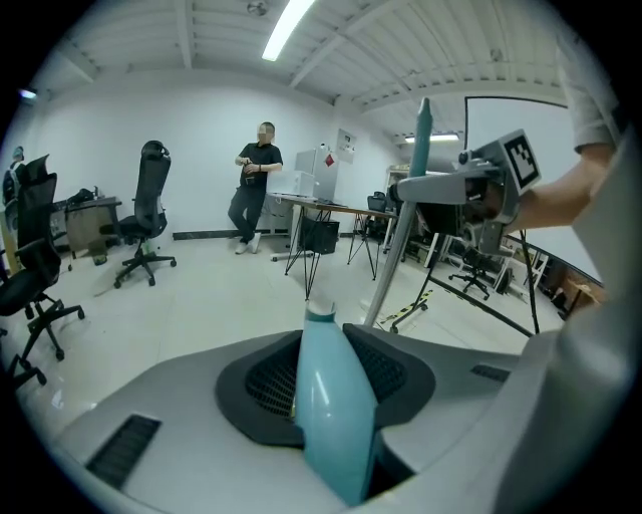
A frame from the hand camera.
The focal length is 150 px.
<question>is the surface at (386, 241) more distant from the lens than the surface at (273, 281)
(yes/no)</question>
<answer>yes</answer>
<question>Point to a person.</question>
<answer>(253, 189)</answer>
